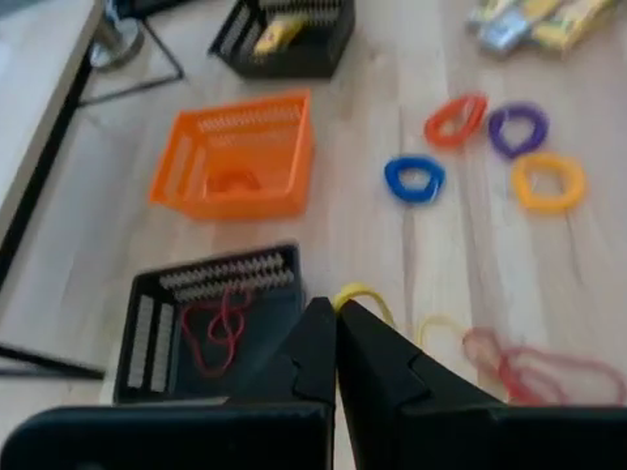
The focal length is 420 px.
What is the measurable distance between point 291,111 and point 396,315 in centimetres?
21.6

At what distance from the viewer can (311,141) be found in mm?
411

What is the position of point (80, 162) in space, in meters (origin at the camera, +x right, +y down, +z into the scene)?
(-0.325, -0.101, 0.571)

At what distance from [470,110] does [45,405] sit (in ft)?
1.640

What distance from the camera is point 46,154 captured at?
0.590 meters

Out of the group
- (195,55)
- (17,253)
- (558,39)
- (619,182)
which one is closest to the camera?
(619,182)

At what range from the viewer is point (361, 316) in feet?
0.306

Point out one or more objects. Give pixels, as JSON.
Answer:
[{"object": "yellow rubber band", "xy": [357, 299]}]

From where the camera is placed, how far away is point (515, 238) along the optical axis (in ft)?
1.089

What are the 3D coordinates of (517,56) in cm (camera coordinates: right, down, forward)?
(19.3, -16.9, 40.9)

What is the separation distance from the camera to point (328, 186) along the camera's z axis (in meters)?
0.412

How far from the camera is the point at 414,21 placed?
18.87 inches

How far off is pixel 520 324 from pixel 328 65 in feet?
1.043

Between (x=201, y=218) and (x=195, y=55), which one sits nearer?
(x=201, y=218)

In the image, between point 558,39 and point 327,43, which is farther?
point 327,43

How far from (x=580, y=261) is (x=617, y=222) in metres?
0.040

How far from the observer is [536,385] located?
282mm

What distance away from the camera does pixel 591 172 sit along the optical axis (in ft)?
1.104
